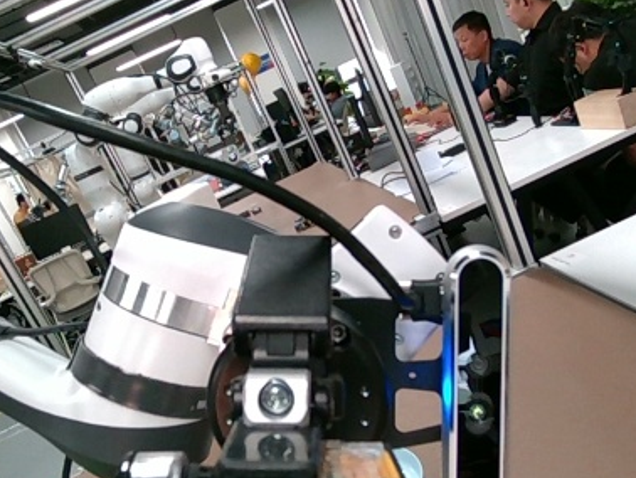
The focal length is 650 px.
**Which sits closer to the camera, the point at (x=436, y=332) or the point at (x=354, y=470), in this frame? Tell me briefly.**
Going with the point at (x=354, y=470).

